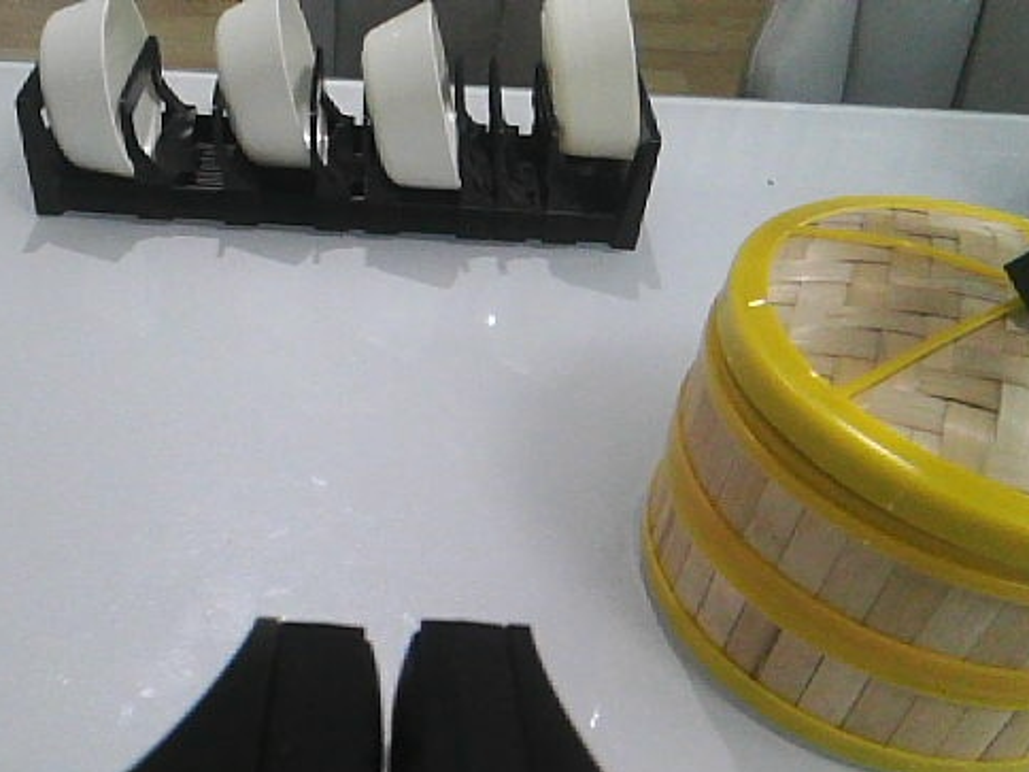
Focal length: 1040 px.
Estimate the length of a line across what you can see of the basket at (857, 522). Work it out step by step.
Physical span ≈ 24.2 cm
Edge pixels: (855, 198), (855, 760)
Span in pixels = 760 - 198 = 562 px
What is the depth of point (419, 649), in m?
0.111
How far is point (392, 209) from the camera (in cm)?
68.4
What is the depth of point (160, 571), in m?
0.487
